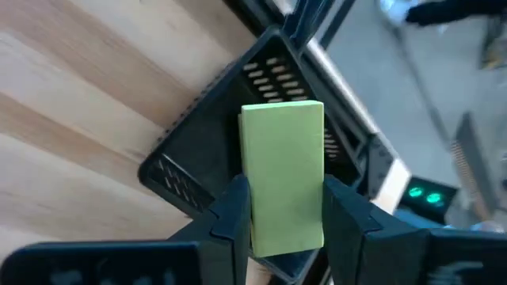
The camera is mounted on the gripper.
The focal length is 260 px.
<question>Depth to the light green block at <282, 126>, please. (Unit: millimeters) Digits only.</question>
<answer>96</answer>
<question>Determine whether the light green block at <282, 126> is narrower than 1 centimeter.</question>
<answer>no</answer>
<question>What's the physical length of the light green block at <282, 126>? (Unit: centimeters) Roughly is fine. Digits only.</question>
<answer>6</answer>
